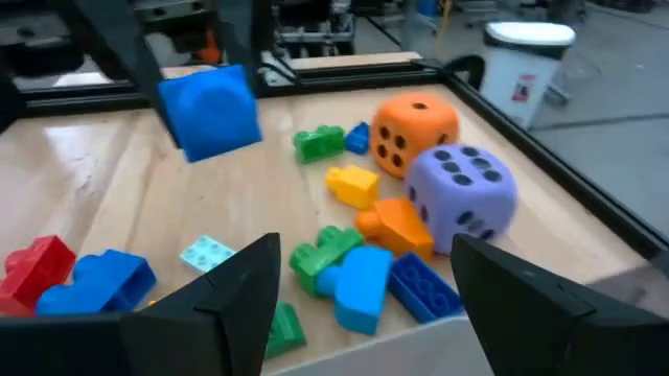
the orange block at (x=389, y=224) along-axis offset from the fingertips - 0.189 meters
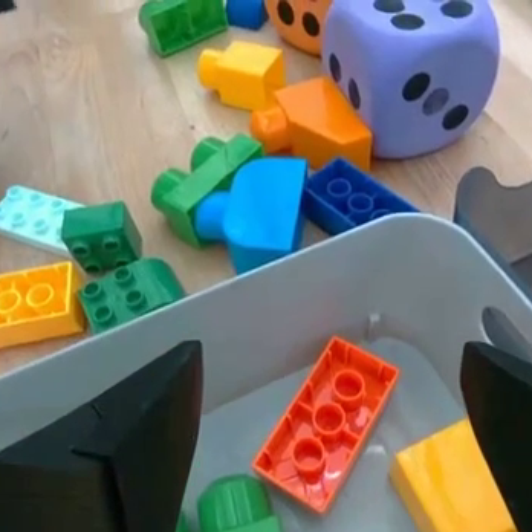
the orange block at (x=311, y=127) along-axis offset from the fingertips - 0.201 meters
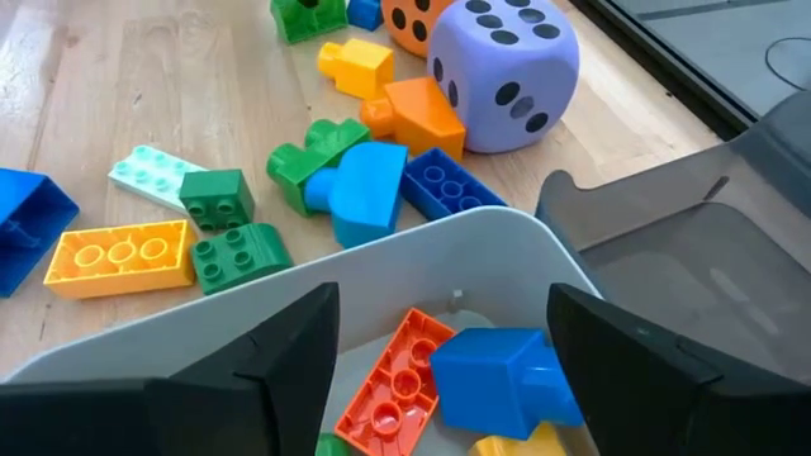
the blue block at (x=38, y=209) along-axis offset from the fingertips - 0.126 meters
